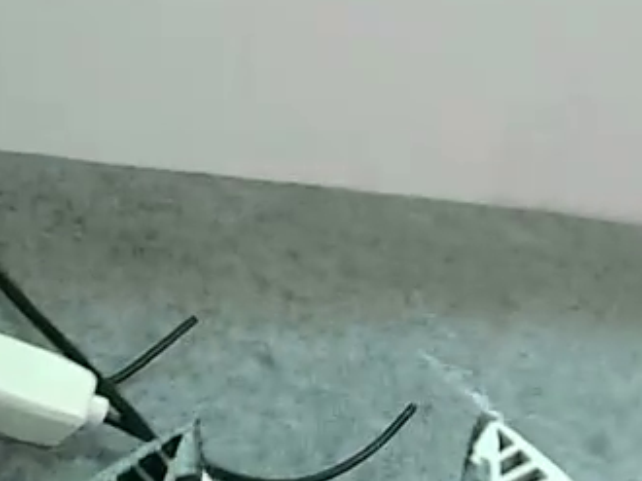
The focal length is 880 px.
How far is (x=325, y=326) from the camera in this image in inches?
17.47

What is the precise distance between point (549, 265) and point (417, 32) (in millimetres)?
185

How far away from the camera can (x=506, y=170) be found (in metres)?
0.60

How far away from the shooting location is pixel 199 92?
1.609ft

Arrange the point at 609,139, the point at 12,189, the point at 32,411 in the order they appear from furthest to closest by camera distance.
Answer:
1. the point at 609,139
2. the point at 12,189
3. the point at 32,411

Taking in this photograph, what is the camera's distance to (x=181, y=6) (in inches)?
18.04

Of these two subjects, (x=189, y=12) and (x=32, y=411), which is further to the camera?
(x=189, y=12)

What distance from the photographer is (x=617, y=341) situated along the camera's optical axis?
537 millimetres

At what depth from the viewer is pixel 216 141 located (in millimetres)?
513

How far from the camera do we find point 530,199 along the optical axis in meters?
0.62

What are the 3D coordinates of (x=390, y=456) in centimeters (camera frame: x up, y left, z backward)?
(-9.3, -3.0, -37.3)

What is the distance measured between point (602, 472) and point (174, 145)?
0.938 ft

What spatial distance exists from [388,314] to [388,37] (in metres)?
0.16

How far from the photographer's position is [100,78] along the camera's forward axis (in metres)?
0.47

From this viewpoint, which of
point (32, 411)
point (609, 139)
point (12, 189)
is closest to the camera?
point (32, 411)

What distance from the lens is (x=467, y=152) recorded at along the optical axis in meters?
0.58

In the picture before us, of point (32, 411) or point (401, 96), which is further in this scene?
point (401, 96)

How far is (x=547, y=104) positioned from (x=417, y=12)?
11.9 cm

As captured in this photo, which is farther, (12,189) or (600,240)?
(600,240)

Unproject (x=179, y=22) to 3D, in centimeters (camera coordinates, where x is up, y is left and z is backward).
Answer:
(11.2, 7.3, -46.3)

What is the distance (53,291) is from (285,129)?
186 mm

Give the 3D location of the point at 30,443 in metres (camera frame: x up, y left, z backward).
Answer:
(-0.073, 0.106, -0.309)

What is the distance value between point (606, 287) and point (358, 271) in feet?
0.63
